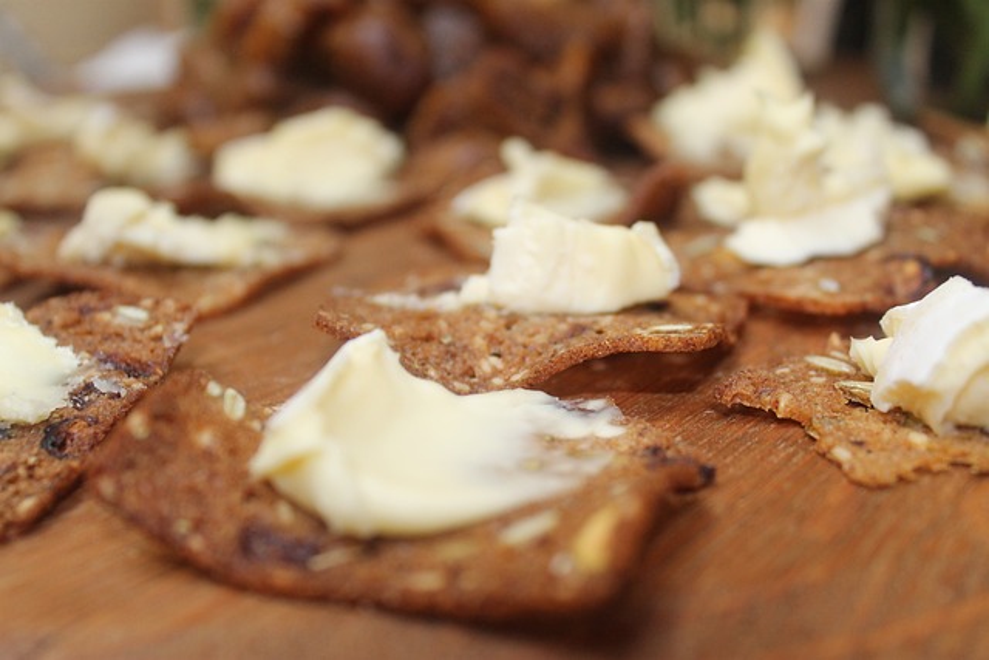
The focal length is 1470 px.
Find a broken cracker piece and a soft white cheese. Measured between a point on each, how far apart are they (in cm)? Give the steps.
Broken cracker piece: at (396, 575), depth: about 12.1 cm
Soft white cheese: at (421, 445), depth: about 13.3 cm
Offset in the image plane: about 1.0 cm
Depth offset = 13.3 - 12.1 = 1.2 cm
Straight-line distance = sqrt(offset in the image plane^2 + depth offset^2) = sqrt(1.0^2 + 1.2^2) = 1.6 cm
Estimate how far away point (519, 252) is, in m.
0.165
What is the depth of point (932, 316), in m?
0.142
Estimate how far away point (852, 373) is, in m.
0.156
